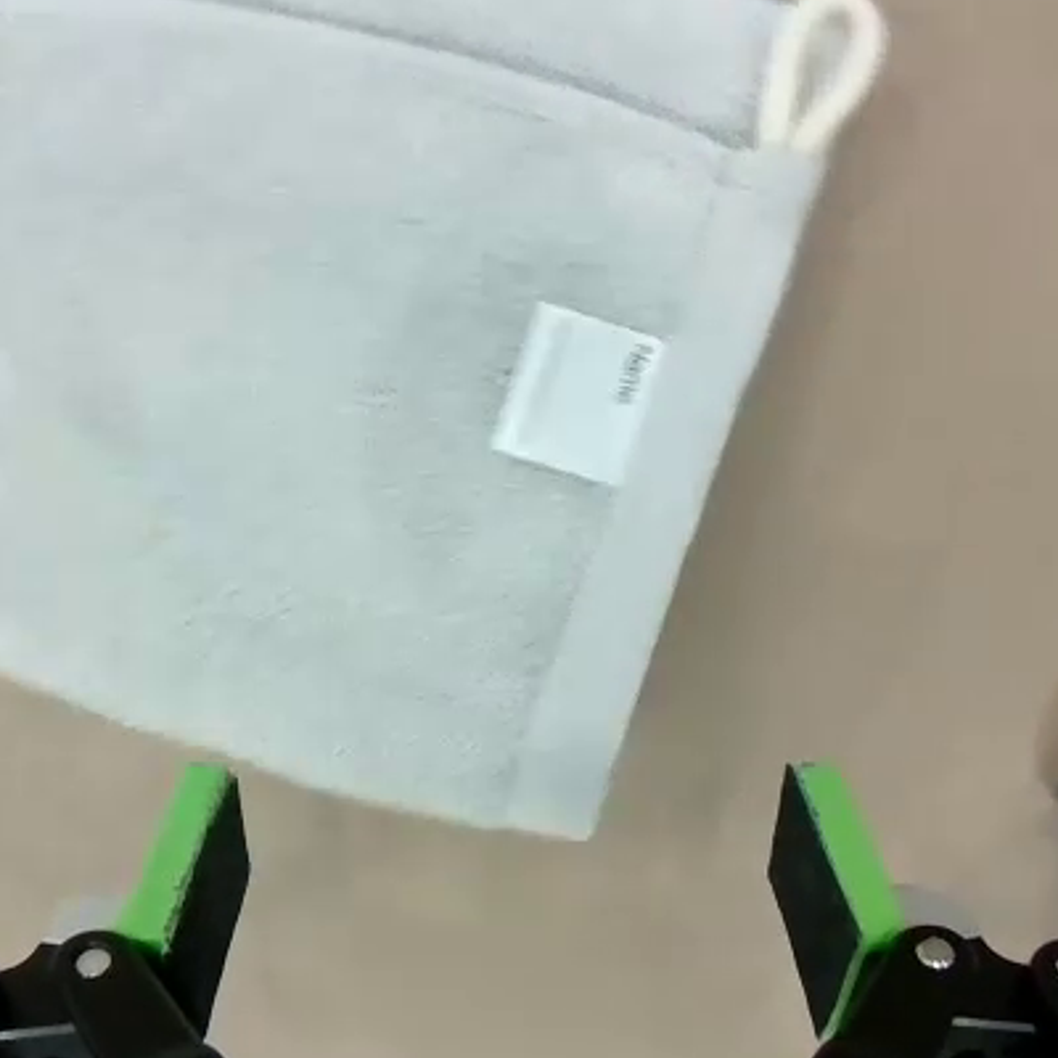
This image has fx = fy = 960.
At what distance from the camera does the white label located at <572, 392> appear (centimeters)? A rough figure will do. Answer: Close to 19cm.
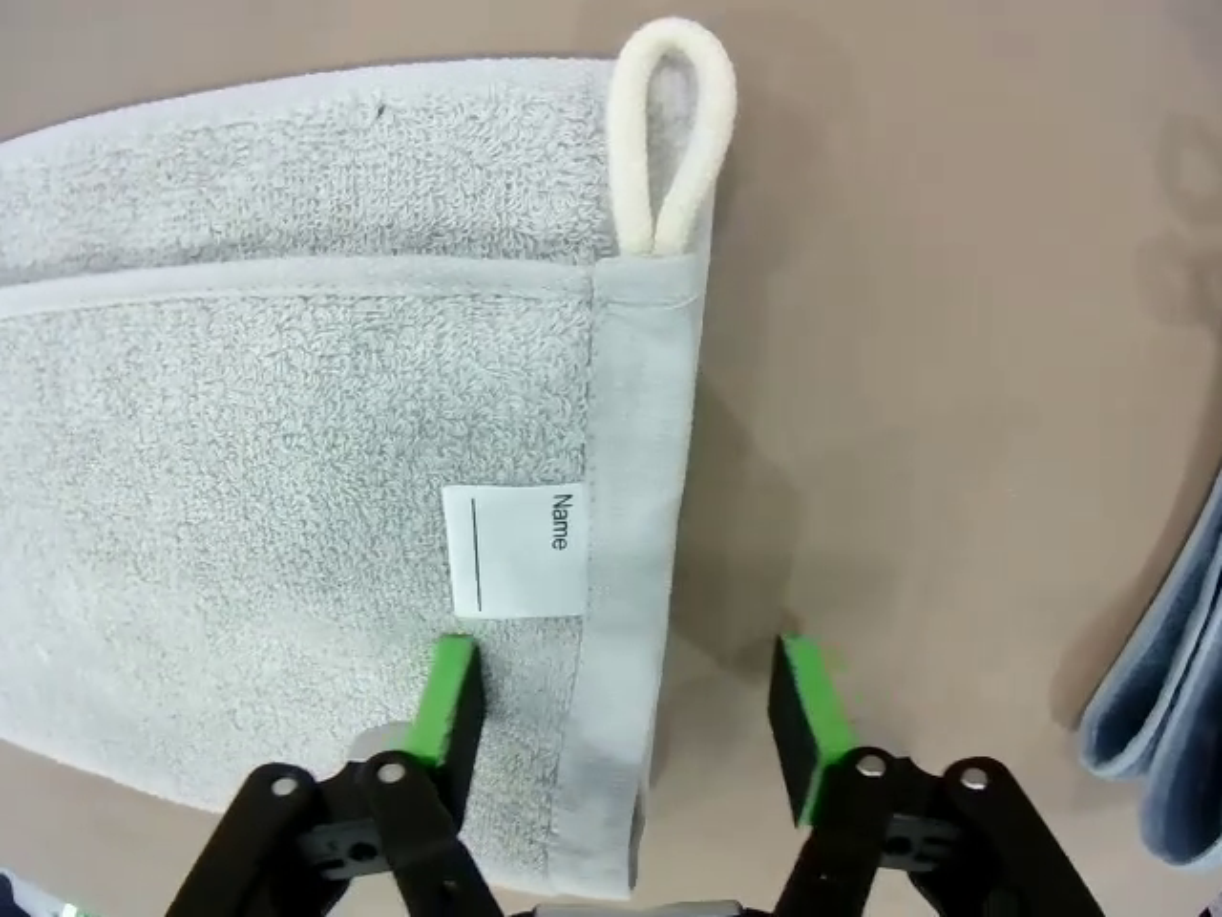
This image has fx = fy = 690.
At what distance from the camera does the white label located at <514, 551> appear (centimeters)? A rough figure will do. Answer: Close to 13cm.
